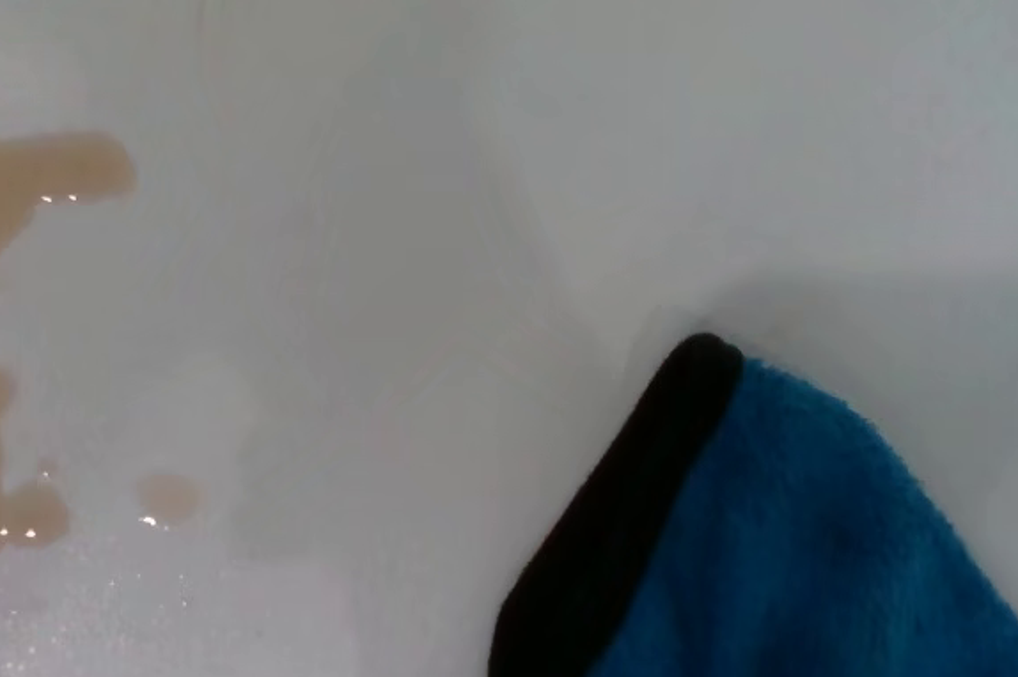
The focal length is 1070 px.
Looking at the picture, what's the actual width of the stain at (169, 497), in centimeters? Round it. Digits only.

1

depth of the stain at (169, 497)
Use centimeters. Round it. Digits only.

20

